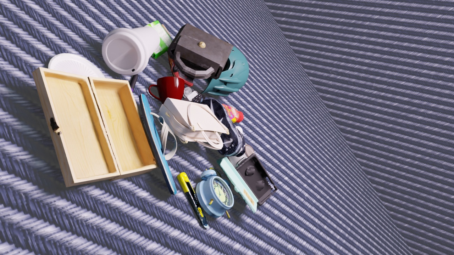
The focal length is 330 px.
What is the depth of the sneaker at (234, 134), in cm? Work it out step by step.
Edges: (214, 99), (235, 156)
True span parallel to the image plane ~ 21.6 cm
Span in pixels = sqrt((235 - 214)**2 + (156 - 99)**2) = 61 px
Distance from the camera = focal length * true span / span in pixels = 330 * 21.6 / 61 = 116.9 cm
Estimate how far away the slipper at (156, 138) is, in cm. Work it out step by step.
Edges: (140, 95), (172, 194)
True span parallel to the image plane ~ 27.8 cm
Span in pixels = sqrt((172 - 140)**2 + (194 - 95)**2) = 104 px
Distance from the camera = focal length * true span / span in pixels = 330 * 27.8 / 104 = 88.2 cm
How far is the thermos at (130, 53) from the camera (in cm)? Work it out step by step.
Edges: (102, 45), (159, 45)
True span parallel to the image plane ~ 17.1 cm
Span in pixels = 159 - 102 = 57 px
Distance from the camera = focal length * true span / span in pixels = 330 * 17.1 / 57 = 99.0 cm
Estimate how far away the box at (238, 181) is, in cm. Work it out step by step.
Edges: (219, 159), (256, 210)
True span parallel to the image plane ~ 20.3 cm
Span in pixels = sqrt((256 - 219)**2 + (210 - 159)**2) = 63 px
Distance from the camera = focal length * true span / span in pixels = 330 * 20.3 / 63 = 106.3 cm
